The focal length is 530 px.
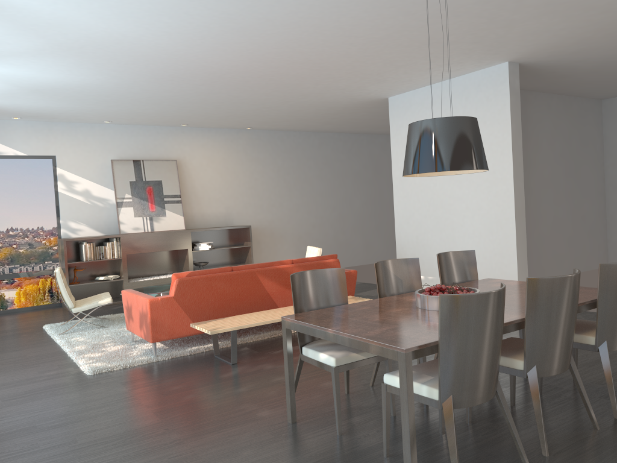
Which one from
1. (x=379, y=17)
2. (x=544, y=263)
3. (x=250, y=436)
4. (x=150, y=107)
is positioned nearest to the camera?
(x=250, y=436)

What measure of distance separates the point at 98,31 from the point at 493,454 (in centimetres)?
466

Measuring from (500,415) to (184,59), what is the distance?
471 cm

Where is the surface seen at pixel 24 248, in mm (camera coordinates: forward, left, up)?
(8920, 4743, -354)

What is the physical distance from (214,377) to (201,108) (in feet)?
17.2

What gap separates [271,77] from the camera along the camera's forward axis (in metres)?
6.93

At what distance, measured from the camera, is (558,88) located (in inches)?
345

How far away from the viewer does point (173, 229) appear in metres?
9.89

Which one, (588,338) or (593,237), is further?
(593,237)

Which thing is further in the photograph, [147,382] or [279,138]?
[279,138]

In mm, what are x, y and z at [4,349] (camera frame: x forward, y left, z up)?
(6146, 3496, -1415)

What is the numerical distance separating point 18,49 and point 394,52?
12.9ft

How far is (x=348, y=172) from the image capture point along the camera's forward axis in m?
12.6

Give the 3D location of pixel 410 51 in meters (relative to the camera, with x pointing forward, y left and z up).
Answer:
(6.11, -1.17, 2.00)

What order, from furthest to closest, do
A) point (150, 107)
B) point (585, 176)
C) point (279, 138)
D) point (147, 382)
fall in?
point (279, 138), point (585, 176), point (150, 107), point (147, 382)

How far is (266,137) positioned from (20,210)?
4910 millimetres

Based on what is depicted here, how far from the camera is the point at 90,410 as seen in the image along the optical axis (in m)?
4.02

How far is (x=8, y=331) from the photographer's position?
7227 mm

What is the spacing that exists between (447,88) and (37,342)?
637 centimetres

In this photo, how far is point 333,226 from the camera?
1238cm

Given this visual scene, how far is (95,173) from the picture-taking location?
9.47 metres

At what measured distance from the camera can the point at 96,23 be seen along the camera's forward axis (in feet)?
15.4

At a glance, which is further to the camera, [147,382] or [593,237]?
[593,237]
